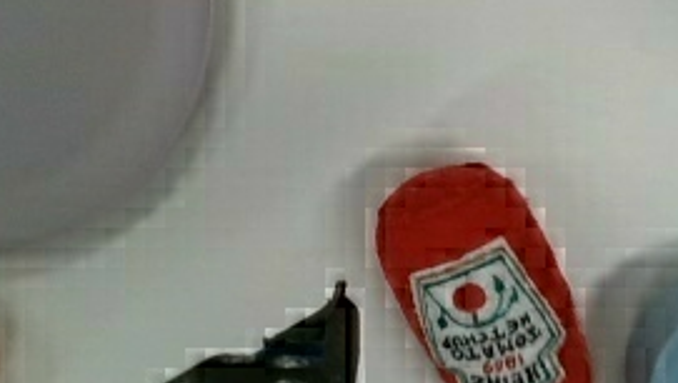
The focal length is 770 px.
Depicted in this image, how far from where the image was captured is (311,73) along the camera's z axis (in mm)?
323

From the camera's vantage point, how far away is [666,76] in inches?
12.07

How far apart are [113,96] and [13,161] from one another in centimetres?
4.9

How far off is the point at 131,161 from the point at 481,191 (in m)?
0.145

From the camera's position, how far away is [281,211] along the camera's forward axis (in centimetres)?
32.4

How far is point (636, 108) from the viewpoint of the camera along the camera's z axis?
12.10 inches

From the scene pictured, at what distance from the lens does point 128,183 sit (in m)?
0.327

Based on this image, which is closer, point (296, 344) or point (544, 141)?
point (296, 344)

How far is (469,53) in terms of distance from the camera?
316 mm

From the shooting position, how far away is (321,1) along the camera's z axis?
1.054 feet

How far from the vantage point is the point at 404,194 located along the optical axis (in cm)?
30.3

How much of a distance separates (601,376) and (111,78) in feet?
0.770

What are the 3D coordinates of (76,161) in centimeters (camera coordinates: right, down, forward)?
(-10.8, -1.2, 32.8)

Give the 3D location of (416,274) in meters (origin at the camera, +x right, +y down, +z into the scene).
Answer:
(0.030, 0.032, 0.298)

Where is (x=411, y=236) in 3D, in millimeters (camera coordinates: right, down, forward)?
(28, 18, 299)

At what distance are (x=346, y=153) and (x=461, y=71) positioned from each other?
5.9 centimetres

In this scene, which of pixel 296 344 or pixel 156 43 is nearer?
pixel 296 344

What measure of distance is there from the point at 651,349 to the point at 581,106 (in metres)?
0.101

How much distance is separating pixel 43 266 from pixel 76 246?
0.052 feet

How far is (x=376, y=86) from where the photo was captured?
1.050ft
